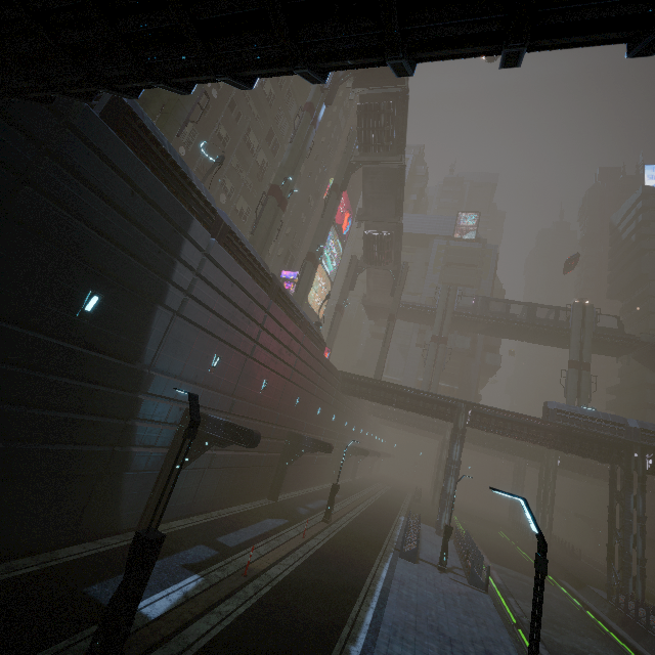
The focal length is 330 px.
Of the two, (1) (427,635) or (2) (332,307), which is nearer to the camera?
(1) (427,635)

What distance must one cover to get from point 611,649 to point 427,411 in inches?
728

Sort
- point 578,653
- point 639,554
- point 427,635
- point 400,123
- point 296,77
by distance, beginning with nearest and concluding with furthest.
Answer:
point 427,635
point 578,653
point 639,554
point 400,123
point 296,77

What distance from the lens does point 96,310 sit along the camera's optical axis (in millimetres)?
10125

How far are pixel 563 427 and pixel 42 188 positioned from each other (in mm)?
37430

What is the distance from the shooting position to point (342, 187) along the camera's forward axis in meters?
37.2

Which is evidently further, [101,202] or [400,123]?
[400,123]

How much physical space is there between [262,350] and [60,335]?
10.8 metres

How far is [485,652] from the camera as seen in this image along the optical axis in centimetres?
1192

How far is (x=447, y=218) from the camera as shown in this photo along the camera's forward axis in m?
71.1

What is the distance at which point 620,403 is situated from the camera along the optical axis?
54.0 meters

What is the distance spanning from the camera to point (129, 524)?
41.9 feet

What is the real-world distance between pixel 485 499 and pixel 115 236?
299 feet

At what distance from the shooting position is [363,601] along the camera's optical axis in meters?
12.9

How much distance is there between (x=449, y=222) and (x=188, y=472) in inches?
2782

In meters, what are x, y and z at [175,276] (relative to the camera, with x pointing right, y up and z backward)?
(-5.77, 1.92, -12.44)

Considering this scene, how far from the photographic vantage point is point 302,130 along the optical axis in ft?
90.1

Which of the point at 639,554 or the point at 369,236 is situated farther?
the point at 369,236

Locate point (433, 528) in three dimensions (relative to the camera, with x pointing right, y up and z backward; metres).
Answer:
(10.22, -19.41, -31.61)

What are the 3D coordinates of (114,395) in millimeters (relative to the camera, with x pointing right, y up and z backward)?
(-7137, -2276, -10953)

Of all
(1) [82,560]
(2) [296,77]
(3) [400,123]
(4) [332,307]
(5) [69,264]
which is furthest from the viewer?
(4) [332,307]

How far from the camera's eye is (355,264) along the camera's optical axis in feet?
159

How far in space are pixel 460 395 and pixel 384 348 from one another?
22329 millimetres
